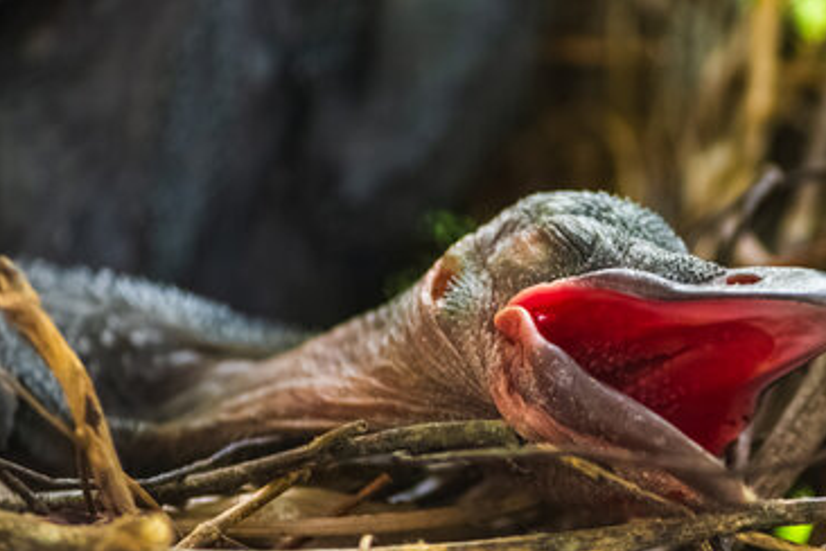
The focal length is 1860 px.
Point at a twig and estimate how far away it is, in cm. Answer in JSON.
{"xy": [323, 457], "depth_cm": 15.7}
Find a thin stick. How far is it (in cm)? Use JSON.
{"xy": [240, 511], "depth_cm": 15.6}
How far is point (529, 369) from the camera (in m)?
0.157
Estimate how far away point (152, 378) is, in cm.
22.5
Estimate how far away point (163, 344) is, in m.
0.230
